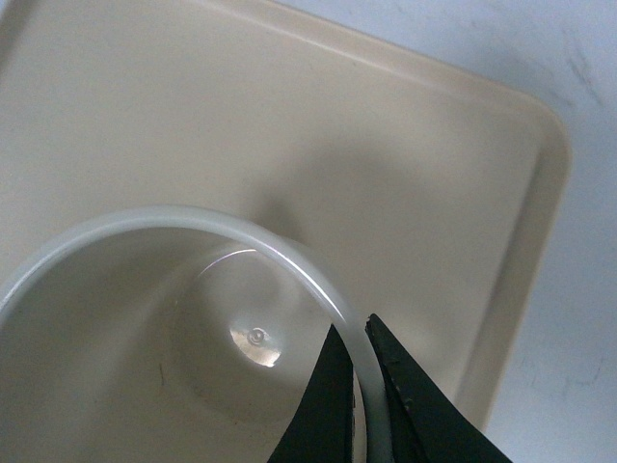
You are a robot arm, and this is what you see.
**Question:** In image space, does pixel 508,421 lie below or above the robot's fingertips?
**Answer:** Below.

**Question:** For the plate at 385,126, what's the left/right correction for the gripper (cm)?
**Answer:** Right 3.2 cm.

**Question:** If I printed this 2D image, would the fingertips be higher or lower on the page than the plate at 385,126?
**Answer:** Lower.

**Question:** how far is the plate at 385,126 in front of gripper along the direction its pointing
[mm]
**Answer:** Approx. 129 mm.

